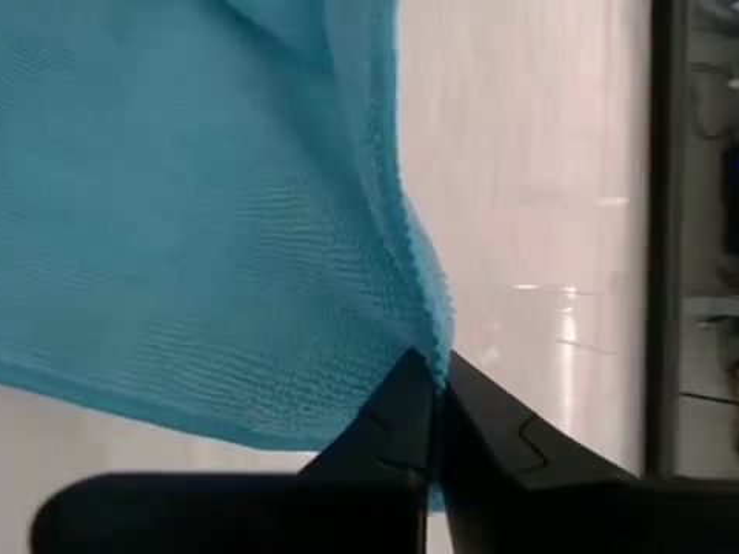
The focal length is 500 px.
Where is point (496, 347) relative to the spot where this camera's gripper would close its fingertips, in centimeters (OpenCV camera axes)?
(5.9, 2.1, 17.4)

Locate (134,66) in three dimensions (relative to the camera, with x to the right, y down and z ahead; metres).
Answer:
(-0.087, -0.078, 0.187)

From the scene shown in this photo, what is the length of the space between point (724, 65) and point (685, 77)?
172.9 centimetres

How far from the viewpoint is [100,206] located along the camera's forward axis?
0.183m

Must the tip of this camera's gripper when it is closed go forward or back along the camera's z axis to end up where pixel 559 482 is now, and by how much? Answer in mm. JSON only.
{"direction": "back", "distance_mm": 55}

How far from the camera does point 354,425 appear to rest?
69mm

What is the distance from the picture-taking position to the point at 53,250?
0.177 meters

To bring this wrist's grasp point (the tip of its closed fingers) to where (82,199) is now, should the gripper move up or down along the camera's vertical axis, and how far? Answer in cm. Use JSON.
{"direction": "up", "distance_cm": 4.7}

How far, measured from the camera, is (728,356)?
169.4 cm

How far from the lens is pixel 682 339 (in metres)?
0.355

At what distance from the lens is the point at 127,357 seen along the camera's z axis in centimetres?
18.3

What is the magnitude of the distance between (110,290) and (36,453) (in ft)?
0.201

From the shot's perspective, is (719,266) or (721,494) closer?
(721,494)

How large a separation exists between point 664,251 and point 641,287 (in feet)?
0.101

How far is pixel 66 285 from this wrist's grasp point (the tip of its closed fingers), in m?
0.140

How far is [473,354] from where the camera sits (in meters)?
0.274

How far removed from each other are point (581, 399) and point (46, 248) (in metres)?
0.302

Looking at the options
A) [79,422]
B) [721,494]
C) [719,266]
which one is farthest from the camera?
[719,266]

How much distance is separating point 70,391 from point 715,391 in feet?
6.642

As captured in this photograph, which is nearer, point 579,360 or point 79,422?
point 79,422

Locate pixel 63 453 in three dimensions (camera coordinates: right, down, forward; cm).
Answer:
(-10.9, 6.3, 17.9)

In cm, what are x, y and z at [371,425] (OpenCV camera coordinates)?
(0.0, 2.0, 6.9)

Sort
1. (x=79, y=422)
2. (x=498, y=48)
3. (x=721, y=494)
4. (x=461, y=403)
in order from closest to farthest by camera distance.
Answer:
(x=721, y=494)
(x=461, y=403)
(x=79, y=422)
(x=498, y=48)

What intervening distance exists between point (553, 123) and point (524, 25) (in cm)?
6.0

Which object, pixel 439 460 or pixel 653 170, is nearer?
pixel 439 460

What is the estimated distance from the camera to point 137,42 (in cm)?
18.7

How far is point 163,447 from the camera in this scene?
0.195 meters
